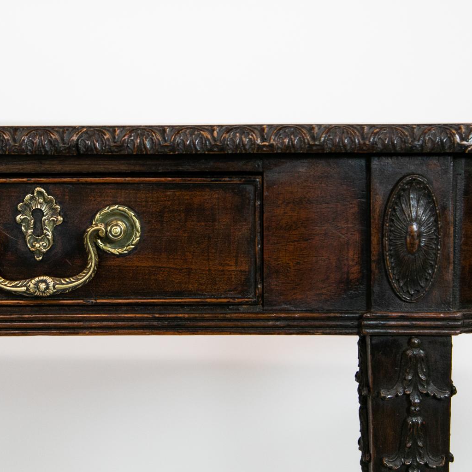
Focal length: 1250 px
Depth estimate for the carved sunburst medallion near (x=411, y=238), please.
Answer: I'd estimate 79.4 cm.
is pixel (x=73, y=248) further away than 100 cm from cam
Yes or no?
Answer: no
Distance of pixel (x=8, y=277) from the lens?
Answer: Somewhere near 82.1 cm.
